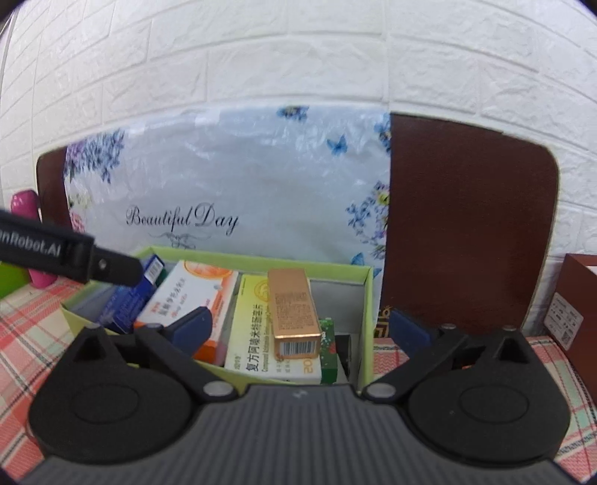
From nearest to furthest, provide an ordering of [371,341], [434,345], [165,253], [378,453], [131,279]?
1. [378,453]
2. [434,345]
3. [131,279]
4. [371,341]
5. [165,253]

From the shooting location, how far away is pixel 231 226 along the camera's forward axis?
296mm

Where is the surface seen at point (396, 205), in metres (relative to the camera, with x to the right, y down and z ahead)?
(0.093, -0.034, 0.255)

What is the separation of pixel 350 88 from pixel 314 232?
0.501 feet

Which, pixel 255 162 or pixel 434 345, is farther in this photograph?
pixel 255 162

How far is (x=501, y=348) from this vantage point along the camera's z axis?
6.6 cm

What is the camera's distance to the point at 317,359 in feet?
0.579

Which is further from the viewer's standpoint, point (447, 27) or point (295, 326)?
point (447, 27)

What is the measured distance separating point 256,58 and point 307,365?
0.298 meters

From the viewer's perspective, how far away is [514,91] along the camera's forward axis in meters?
0.203

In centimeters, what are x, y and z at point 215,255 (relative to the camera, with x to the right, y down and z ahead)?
(-9.3, 1.6, 30.3)

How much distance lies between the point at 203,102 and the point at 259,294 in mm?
225

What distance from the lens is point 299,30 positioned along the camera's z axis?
23.3 cm

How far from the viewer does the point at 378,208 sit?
0.259 meters

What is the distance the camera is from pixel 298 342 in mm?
170

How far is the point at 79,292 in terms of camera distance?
212 mm

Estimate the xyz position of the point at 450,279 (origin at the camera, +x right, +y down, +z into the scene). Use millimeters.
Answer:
(163, 42, 265)

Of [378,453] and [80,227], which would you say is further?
[80,227]

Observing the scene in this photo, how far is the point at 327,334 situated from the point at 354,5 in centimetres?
33.0

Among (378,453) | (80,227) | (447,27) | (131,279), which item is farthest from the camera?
(80,227)

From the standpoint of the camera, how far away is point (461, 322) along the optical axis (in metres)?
0.277

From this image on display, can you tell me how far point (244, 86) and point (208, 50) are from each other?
0.240ft

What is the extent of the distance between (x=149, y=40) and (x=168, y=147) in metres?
0.174
